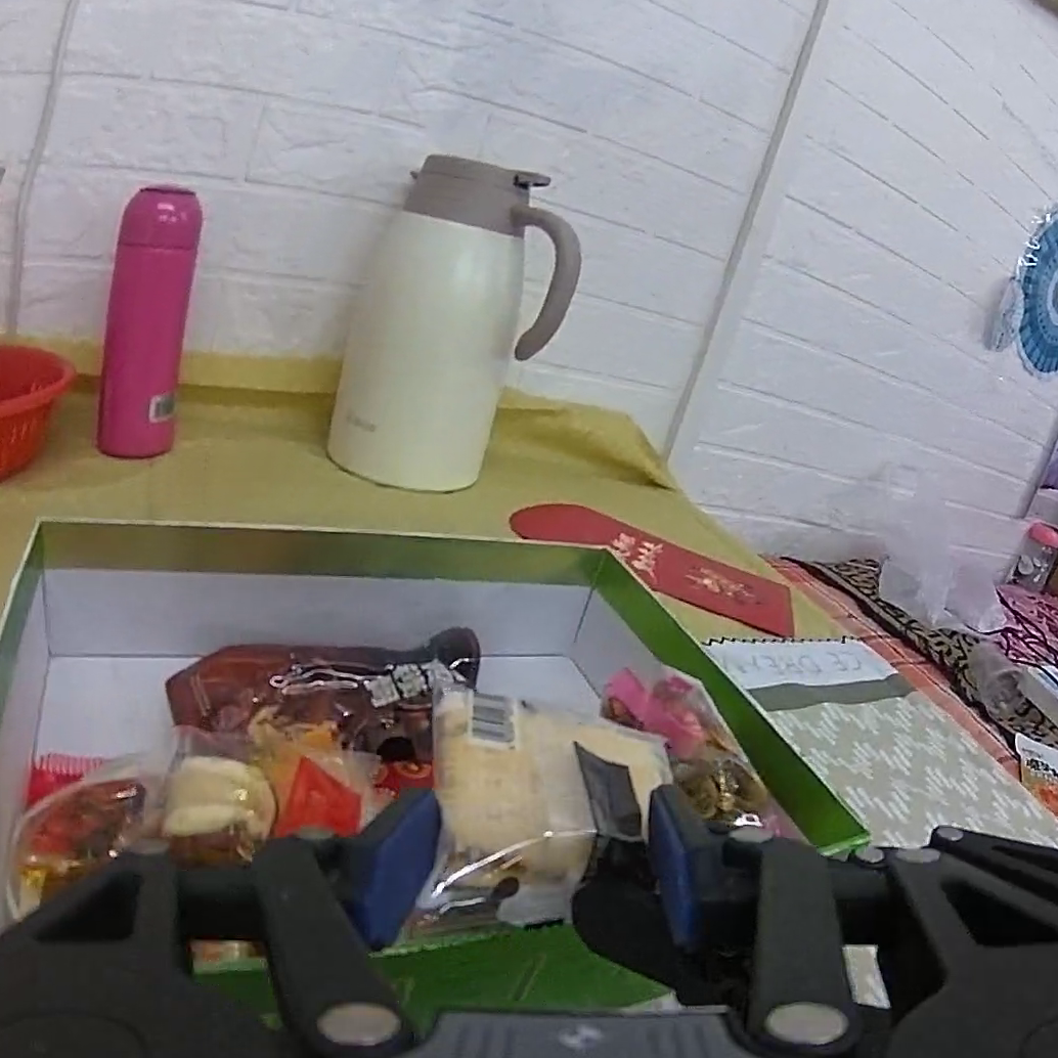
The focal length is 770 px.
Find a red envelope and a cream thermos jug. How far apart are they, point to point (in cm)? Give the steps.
Red envelope: at (713, 585), depth ≈ 57.9 cm
Cream thermos jug: at (435, 321), depth ≈ 52.4 cm
Gap across the image ≈ 28.4 cm
Depth gap = 57.9 − 52.4 = 5.5 cm
Total distance = √(gap across the image² + depth gap²) = √(28.4² + 5.5²) = 28.9 cm
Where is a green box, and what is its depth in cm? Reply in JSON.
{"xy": [111, 608], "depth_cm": 28.6}
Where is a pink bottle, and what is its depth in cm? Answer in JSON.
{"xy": [156, 257], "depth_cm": 42.2}
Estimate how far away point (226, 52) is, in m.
0.419
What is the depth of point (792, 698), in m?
0.464
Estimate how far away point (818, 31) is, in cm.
60.1
